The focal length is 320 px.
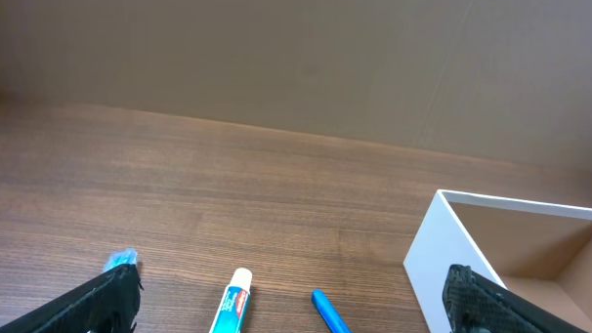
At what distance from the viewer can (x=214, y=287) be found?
0.29 m

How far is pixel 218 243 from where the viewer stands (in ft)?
1.10

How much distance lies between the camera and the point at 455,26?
526mm

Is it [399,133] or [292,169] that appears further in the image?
[399,133]

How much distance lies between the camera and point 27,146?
43.7 cm

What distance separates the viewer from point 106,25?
524 mm

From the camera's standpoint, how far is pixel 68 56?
549 mm

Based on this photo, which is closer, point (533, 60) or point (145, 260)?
point (145, 260)

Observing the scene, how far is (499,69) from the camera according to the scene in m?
0.56

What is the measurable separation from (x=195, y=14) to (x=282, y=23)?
14.3cm

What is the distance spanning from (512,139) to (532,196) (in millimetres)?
144

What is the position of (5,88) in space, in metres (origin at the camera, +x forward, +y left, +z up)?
(0.578, 0.539, 0.145)

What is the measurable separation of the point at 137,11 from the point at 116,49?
79mm

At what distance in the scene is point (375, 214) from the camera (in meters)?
0.43

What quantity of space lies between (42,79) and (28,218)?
37.4cm

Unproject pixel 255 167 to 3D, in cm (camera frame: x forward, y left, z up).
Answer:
(48.4, 6.2, -0.2)

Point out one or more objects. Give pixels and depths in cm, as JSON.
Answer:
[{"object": "toothpaste", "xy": [229, 306], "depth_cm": 25.1}]

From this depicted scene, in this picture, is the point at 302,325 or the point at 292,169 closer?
the point at 302,325
